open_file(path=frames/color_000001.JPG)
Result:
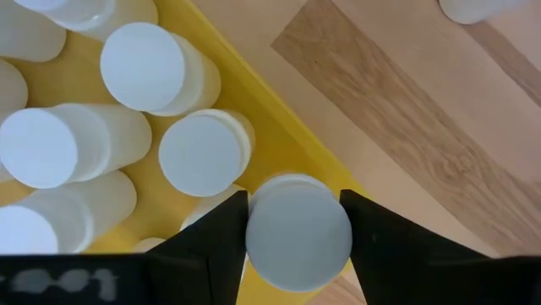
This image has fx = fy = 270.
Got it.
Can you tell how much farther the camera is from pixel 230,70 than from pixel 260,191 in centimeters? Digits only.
7.7
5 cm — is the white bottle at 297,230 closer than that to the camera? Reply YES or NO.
NO
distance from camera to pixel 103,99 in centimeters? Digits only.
18.3
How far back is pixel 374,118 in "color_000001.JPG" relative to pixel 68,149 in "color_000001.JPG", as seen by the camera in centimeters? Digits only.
6.7
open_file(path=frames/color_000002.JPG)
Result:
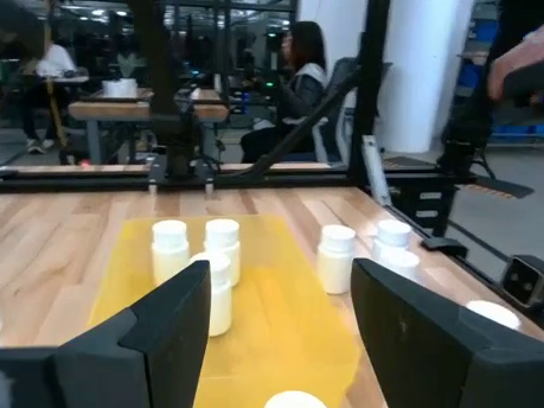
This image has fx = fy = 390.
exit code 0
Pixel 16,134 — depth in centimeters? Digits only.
373.9
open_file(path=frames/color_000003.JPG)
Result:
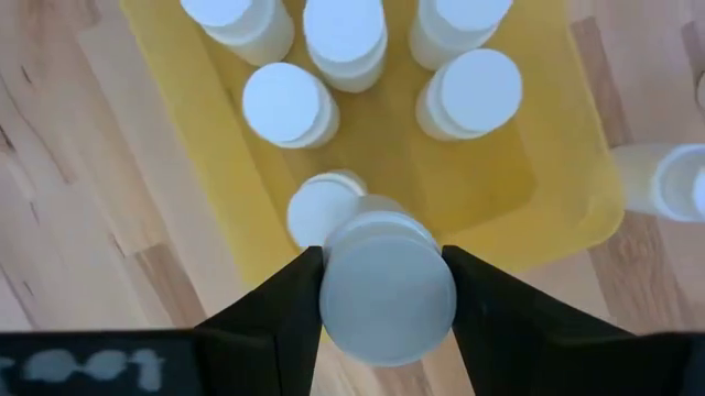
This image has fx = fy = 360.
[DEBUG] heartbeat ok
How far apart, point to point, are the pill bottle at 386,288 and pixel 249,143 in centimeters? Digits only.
17.5
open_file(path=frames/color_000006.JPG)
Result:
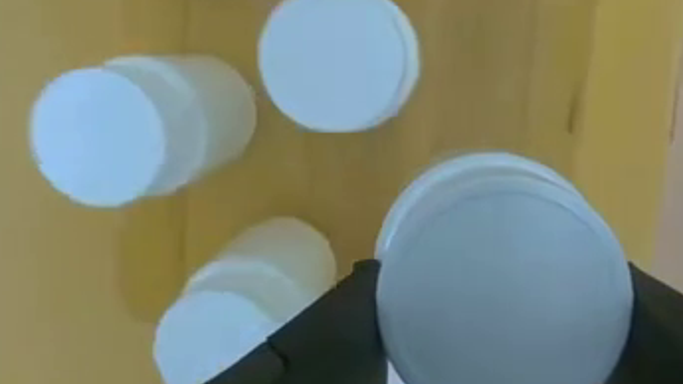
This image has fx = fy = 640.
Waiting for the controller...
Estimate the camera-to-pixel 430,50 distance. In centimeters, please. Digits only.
22.2
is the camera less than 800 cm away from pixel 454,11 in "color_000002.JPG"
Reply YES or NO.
YES
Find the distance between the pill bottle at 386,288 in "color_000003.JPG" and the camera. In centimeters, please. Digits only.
9.0
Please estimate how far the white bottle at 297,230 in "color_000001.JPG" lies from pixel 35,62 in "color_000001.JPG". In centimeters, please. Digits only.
20.6
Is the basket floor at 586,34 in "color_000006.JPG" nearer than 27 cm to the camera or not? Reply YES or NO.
YES
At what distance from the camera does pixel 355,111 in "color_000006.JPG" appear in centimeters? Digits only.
15.9
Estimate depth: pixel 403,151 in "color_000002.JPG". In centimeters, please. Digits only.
404.1
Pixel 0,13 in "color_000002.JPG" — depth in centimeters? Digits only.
25.6
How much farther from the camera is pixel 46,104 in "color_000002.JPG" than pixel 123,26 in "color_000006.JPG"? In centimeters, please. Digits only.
339.9
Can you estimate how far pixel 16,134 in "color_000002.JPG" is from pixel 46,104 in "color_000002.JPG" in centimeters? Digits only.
48.3
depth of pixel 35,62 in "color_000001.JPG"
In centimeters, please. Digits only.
17.9
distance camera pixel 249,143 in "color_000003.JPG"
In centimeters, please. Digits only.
23.6
